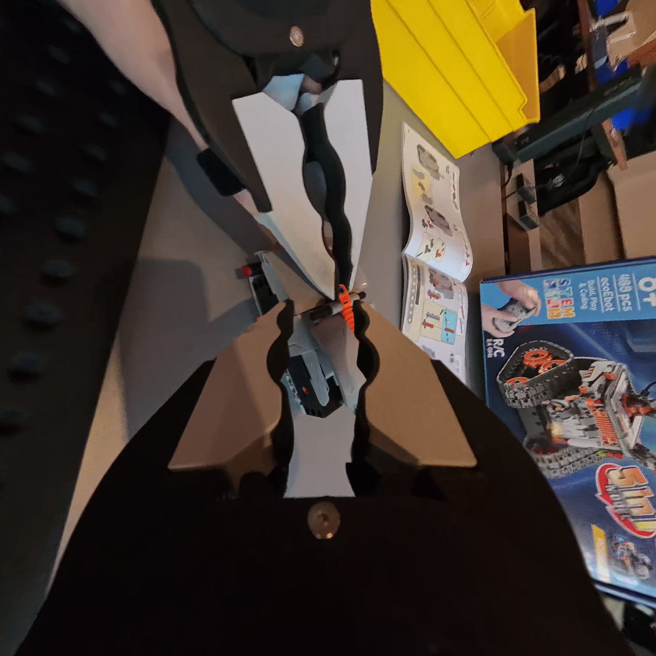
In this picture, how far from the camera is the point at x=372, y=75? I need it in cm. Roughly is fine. 13
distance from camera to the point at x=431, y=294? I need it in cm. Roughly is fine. 32
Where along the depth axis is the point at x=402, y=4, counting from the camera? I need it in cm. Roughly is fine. 27
